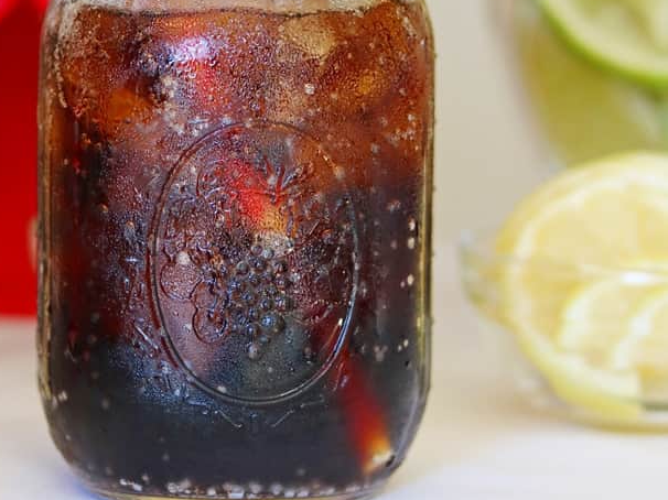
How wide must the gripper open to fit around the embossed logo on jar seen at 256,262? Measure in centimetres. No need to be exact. 4 centimeters
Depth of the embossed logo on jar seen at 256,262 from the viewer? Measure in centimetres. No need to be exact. 51 centimeters
